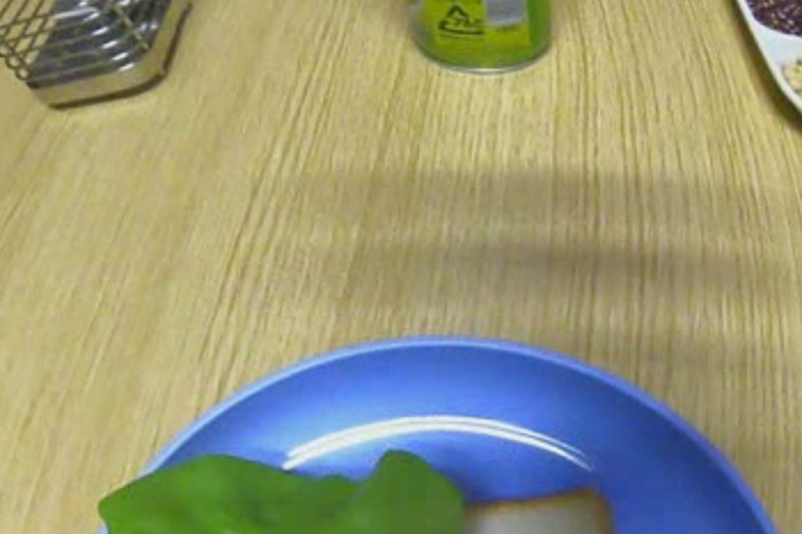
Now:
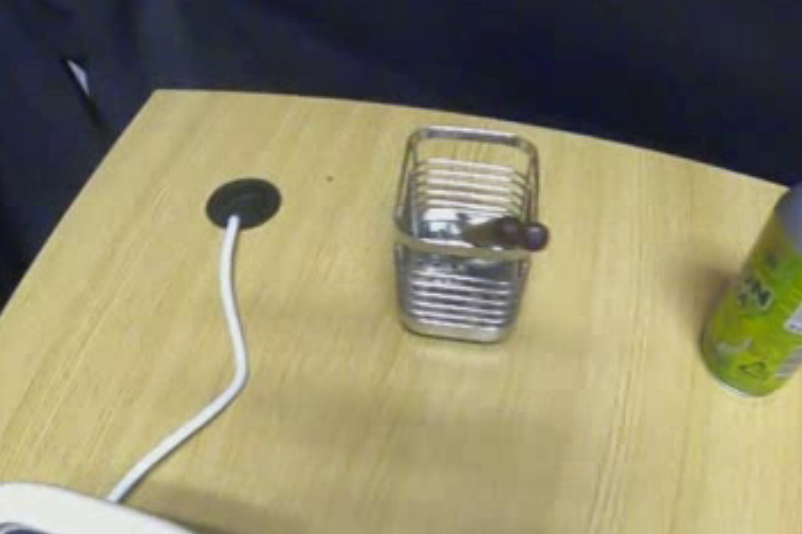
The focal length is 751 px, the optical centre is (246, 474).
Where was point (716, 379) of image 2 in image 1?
[434, 62]
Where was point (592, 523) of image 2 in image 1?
[238, 253]
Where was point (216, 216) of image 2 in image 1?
out of view
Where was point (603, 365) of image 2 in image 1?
[275, 81]
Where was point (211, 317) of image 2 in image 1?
out of view
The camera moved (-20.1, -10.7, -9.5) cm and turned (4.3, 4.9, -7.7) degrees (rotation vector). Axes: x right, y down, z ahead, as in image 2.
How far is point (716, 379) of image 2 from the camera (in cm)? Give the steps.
Match in image 1: (434, 62)
Lens distortion: too large to triangulate
Estimated depth ≈ 39.1 cm
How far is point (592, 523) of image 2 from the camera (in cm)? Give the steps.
Match in image 1: (238, 253)
Lens distortion: too large to triangulate
Estimated depth ≈ 37.5 cm
